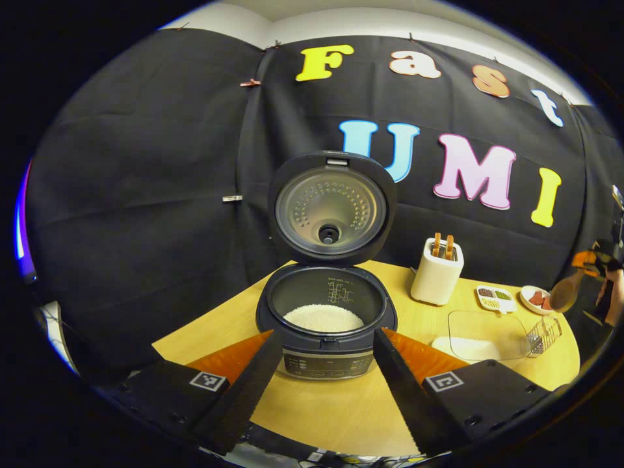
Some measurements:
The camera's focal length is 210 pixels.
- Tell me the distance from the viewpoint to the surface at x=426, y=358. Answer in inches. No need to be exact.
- 3 inches
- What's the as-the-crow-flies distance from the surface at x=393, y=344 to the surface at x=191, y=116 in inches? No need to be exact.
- 40 inches
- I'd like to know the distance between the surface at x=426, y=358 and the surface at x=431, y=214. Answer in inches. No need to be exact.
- 31 inches
